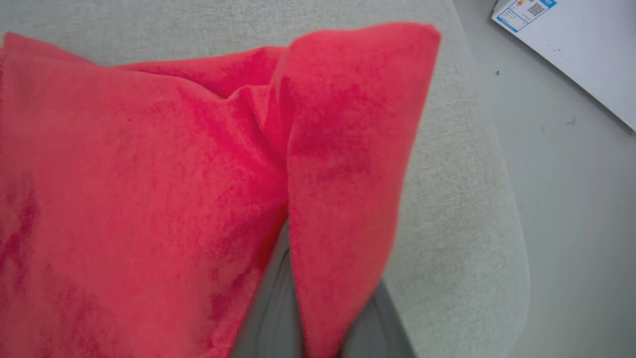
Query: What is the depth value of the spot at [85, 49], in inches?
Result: 5.1 inches.
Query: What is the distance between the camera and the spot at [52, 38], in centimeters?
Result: 12.7 centimeters.
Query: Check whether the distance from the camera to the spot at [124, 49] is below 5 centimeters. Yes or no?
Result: No.
